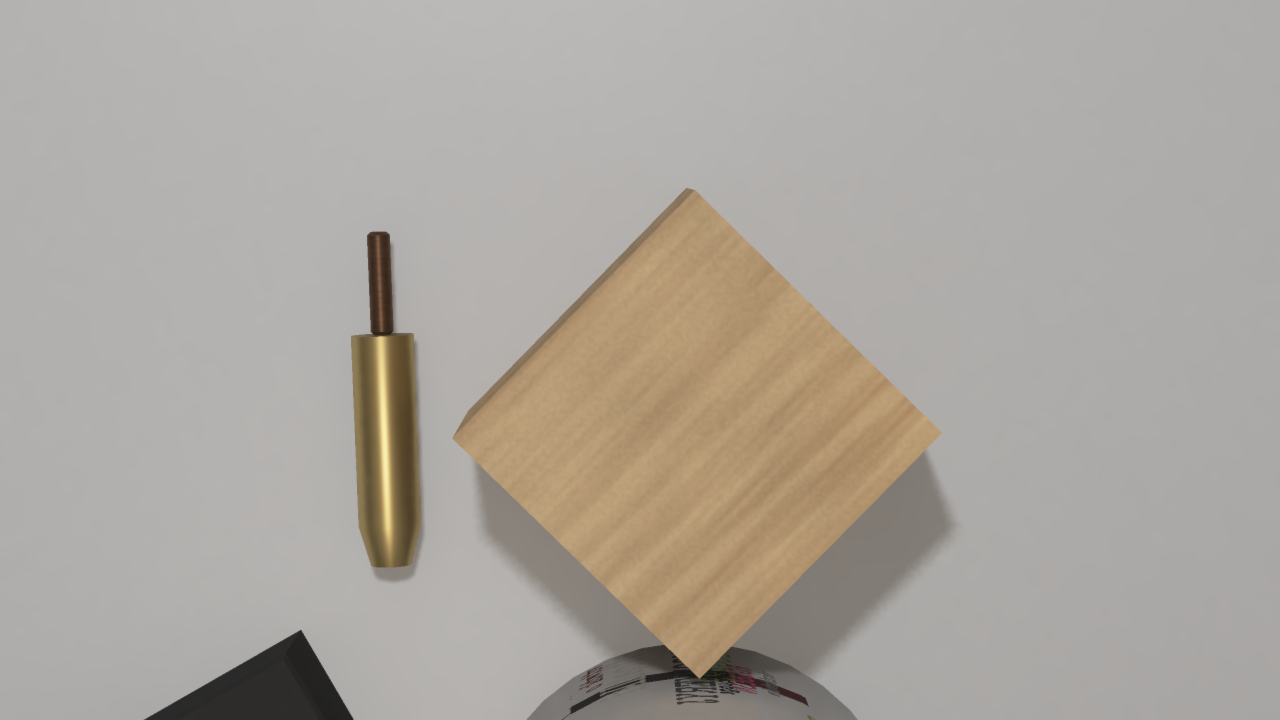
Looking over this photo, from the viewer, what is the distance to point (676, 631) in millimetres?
486

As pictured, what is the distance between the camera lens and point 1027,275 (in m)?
0.538

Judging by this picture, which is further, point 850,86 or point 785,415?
point 850,86

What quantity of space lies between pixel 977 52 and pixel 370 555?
5.43 inches

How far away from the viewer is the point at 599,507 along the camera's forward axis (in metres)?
0.484

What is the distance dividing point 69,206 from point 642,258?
114 millimetres

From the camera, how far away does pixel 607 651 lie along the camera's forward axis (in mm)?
541

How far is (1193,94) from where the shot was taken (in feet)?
1.758

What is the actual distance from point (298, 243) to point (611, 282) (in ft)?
0.256

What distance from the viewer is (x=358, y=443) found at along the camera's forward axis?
53.0 centimetres

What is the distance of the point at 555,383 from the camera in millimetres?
483

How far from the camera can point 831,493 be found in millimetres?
484

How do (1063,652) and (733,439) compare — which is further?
(1063,652)

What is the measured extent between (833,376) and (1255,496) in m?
0.099

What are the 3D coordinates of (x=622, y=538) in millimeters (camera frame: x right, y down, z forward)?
(-3, 28, 485)

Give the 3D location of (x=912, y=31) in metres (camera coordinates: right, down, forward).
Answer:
(0.048, -0.058, 0.535)

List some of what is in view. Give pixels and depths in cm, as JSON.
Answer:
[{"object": "plug", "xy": [385, 423], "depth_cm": 52.7}]
